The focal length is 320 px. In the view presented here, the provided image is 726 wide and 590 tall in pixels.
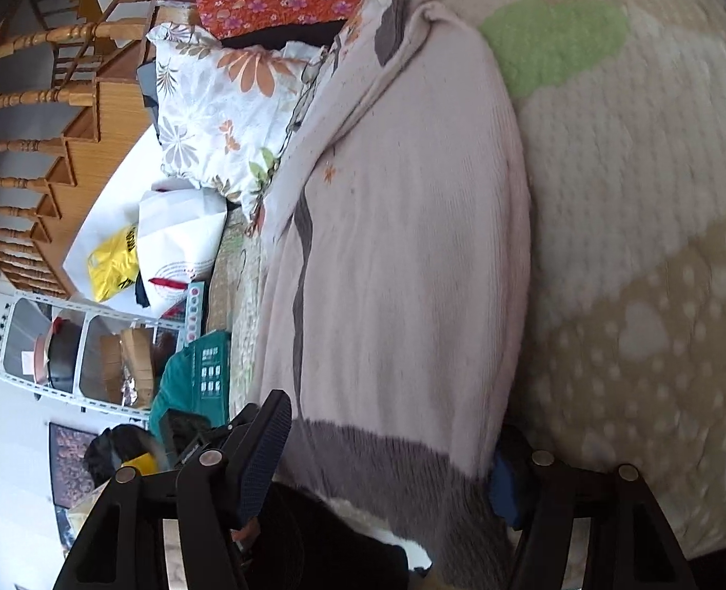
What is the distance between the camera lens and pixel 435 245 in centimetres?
13.1

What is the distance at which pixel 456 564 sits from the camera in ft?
0.26

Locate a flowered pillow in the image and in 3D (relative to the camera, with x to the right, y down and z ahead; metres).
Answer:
(224, 112), at (-0.280, -0.371, 0.515)

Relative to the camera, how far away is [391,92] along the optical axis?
0.20 meters

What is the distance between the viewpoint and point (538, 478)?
0.06 meters

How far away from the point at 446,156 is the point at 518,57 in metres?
0.06

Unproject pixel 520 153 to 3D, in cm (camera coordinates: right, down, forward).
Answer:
(5.6, -5.2, 9.5)

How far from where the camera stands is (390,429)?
0.465 feet

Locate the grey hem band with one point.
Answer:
(378, 461)

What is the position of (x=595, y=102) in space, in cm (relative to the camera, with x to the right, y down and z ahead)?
(7.6, -6.6, 6.8)

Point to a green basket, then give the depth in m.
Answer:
[198, 384], 0.760 m

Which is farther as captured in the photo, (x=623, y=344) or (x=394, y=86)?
(x=394, y=86)

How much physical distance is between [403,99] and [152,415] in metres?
1.10

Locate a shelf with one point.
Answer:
(81, 348)

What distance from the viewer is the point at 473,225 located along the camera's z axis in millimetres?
111

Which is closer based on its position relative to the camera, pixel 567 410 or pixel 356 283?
pixel 567 410

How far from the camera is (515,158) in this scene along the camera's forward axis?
0.315 feet

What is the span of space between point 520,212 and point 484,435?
0.245ft

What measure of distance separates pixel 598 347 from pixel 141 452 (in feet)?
4.33

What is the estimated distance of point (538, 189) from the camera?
0.09 m

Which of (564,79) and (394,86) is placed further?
(394,86)
